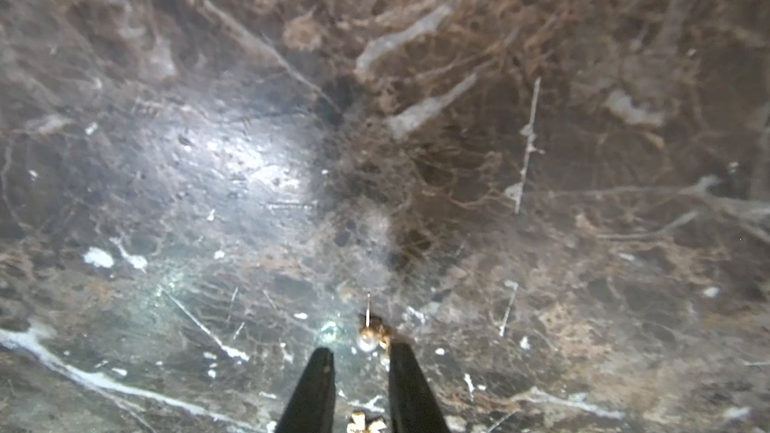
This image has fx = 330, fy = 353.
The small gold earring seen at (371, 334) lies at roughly 12 centimetres from the camera.
